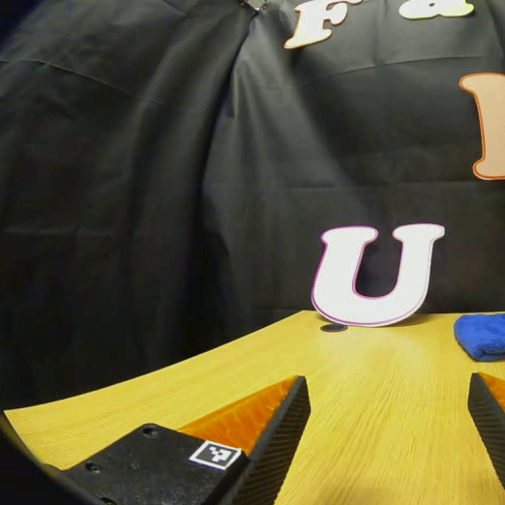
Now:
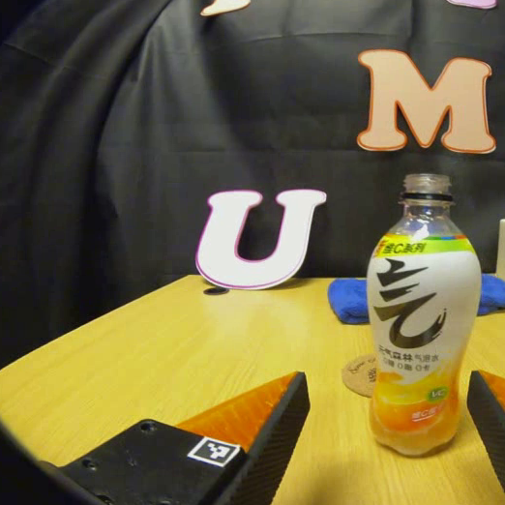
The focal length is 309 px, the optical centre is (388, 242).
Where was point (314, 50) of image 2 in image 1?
[413, 80]
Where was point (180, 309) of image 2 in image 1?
[296, 345]
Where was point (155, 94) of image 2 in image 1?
[255, 130]
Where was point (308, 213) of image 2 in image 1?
[427, 247]
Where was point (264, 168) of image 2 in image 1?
[378, 203]
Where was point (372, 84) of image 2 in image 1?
[479, 110]
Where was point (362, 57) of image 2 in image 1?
[463, 82]
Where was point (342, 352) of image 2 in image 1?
hidden
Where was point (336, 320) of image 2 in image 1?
[466, 357]
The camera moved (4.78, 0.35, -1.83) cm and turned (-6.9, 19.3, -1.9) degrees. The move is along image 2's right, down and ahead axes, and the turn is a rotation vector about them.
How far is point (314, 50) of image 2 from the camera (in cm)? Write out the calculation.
Match in image 1: (413, 80)
Lens distortion: too large to triangulate
Estimated depth ~ 64.2 cm
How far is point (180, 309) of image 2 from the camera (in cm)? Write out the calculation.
Match in image 1: (296, 345)
Lens distortion: too large to triangulate
Estimated depth ~ 45.8 cm
